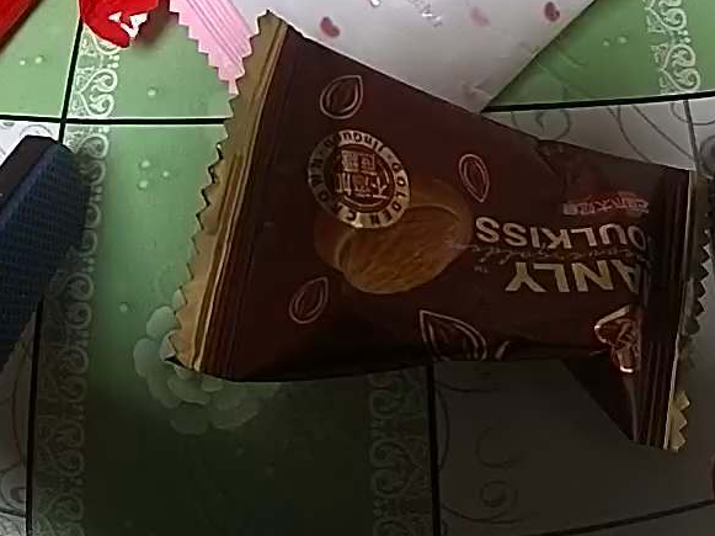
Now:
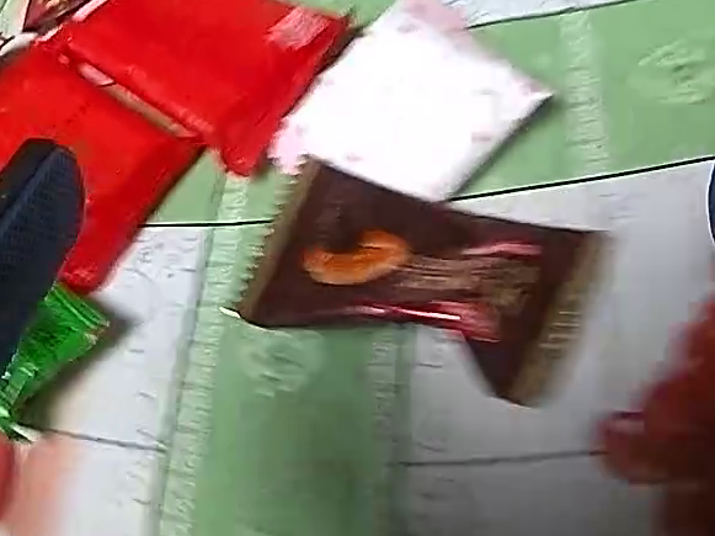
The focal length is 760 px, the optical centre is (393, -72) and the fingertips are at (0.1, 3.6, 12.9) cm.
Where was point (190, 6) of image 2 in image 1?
out of view
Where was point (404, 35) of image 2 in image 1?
out of view
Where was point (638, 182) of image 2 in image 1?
out of view
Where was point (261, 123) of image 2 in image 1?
out of view
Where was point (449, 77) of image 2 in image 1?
out of view
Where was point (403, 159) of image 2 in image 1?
[427, 38]
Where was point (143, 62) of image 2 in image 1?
out of view
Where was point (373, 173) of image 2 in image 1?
[367, 55]
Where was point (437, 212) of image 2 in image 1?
[495, 135]
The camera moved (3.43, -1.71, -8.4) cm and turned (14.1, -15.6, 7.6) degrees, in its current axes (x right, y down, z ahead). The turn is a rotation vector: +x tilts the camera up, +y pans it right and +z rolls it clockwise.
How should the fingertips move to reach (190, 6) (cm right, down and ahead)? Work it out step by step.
Same point in image 1: out of view, so can't triangulate
Estimated depth ≈ 25.3 cm
Right of the camera ≈ -7.0 cm
Down from the camera ≈ 2.7 cm
From the fingertips = (right, down, depth) - fingertips = (-7.0, 2.7, 25.3) - (0.1, 3.6, 12.9) = (-7.1, -0.9, 12.4) cm
Between the fingers? no
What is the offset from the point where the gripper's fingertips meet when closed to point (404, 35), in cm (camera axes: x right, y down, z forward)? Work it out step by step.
Same point in image 1: out of view, so can't triangulate
Estimated depth ≈ 20.0 cm
Right of the camera = (x - centre x) · depth / focal length = (404 - 393) · 20.0 / 760 = 0.3 cm
Down from the camera = (y - centre y) · depth / focal length = (35 - (-72)) · 20.0 / 760 = 2.8 cm
From the fingertips = (right, down, depth) - fingertips = (0.3, 2.8, 20.0) - (0.1, 3.6, 12.9) = (0.2, -0.8, 7.1) cm
Between the fingers? no
